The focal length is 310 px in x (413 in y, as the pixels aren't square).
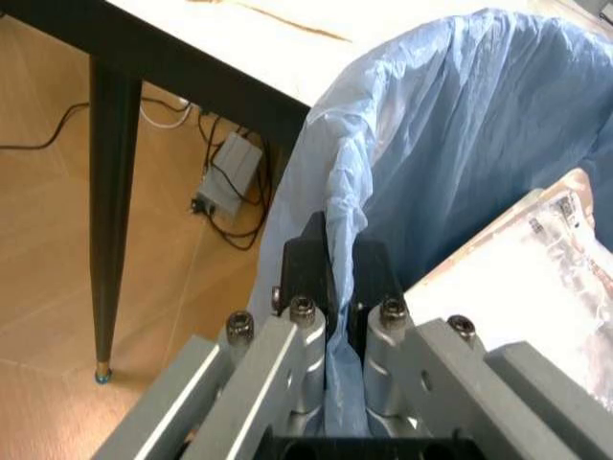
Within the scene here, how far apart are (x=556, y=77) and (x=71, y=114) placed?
1223mm

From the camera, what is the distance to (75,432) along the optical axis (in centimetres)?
67.6

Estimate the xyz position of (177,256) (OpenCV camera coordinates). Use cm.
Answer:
(-37.8, 5.8, 92.4)

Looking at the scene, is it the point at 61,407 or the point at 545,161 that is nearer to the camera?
the point at 545,161

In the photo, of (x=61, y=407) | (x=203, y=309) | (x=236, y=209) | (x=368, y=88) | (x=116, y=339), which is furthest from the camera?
(x=236, y=209)

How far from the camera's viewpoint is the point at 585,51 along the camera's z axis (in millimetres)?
158

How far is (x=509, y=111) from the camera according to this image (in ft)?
0.58

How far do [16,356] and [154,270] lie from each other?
0.32m

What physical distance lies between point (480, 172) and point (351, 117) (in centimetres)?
11.3

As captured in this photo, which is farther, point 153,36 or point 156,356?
point 156,356

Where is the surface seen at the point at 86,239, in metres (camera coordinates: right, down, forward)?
(-0.601, 0.018, 0.849)

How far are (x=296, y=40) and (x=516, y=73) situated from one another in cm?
15.2

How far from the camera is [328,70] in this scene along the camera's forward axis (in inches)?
9.66

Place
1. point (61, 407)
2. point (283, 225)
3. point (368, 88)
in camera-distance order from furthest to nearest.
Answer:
point (61, 407) → point (283, 225) → point (368, 88)

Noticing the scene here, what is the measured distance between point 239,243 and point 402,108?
0.90 meters

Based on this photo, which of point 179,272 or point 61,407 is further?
point 179,272

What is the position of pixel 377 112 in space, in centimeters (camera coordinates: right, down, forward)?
(3.3, -3.9, 13.8)

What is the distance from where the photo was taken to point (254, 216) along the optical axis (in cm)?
107.8

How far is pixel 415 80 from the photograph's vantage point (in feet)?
0.47

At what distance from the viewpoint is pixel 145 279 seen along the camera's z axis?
862mm

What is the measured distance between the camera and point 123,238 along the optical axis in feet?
1.48

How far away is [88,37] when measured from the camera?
0.22m
